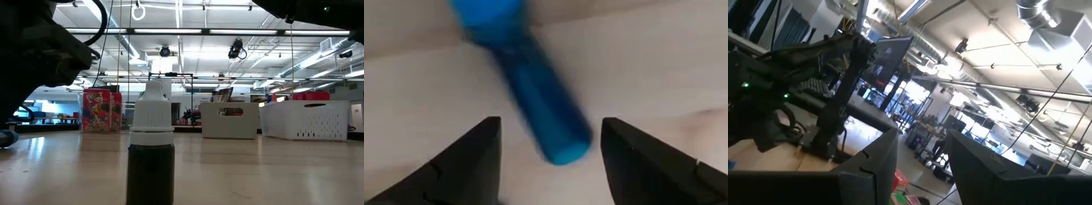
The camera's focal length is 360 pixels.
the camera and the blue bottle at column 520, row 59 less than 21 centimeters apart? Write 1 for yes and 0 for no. 1
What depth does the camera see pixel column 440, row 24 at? 10.8 centimeters
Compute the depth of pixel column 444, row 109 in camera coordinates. 12.9 centimeters
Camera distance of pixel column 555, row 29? 11.4 centimeters
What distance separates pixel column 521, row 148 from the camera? 14.6 centimeters
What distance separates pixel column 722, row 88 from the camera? 13.9 centimeters
